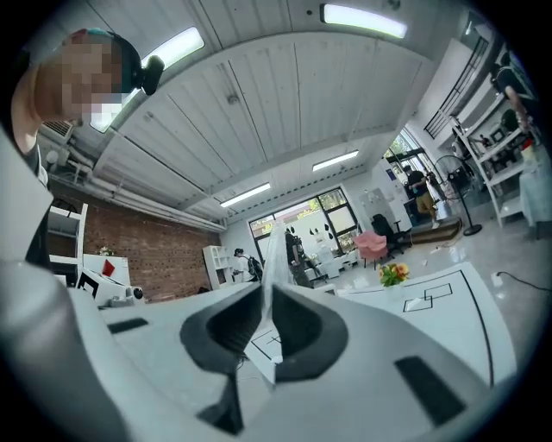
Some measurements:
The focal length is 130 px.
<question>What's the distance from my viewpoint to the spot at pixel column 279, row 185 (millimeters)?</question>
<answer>about 3502 mm</answer>
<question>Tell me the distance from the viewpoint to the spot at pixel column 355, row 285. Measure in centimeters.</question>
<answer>about 206.1 cm</answer>
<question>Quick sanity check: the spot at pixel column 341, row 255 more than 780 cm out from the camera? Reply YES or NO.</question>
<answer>NO</answer>
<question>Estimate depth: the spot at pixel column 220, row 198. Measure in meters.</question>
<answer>about 3.151 m</answer>
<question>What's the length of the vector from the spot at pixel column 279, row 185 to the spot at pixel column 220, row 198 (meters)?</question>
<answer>about 1.597 m</answer>
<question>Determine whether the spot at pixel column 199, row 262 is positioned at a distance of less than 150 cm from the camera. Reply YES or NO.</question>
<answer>NO</answer>
